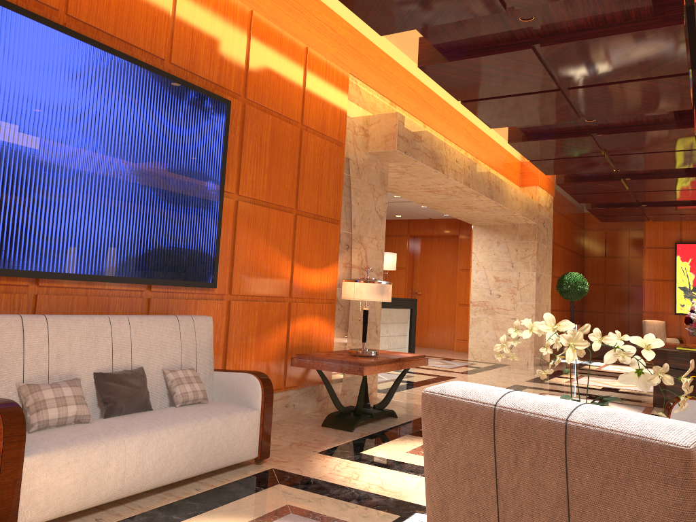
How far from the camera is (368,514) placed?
10.3 feet

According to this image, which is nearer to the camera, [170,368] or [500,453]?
[500,453]

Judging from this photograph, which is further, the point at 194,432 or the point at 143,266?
the point at 143,266

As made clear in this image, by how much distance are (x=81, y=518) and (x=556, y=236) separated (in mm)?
13420

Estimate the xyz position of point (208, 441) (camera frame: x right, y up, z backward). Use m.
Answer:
(-0.81, -1.18, -3.48)

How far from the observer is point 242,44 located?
4871 mm

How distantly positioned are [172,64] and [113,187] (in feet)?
3.52

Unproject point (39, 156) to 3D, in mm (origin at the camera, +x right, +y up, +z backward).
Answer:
(-1713, 446, -3348)

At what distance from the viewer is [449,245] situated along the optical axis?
47.4 ft

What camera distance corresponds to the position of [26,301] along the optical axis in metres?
3.34

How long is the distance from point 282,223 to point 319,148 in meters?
0.93

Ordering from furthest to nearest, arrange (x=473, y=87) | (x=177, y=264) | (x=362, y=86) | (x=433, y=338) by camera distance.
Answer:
(x=433, y=338), (x=362, y=86), (x=473, y=87), (x=177, y=264)

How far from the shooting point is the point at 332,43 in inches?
239

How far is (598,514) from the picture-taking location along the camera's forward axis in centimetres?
97

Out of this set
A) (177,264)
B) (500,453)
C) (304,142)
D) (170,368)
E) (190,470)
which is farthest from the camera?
(304,142)

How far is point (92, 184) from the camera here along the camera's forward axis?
3.63 m

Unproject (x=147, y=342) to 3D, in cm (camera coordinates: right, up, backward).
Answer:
(-123, -65, -369)

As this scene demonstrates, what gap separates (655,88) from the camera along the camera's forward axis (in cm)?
578

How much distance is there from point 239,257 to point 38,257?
172cm

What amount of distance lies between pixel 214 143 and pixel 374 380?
3545mm

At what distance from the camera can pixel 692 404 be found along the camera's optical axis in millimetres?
3884

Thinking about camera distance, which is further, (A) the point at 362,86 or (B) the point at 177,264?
(A) the point at 362,86

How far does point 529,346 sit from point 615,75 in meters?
7.11
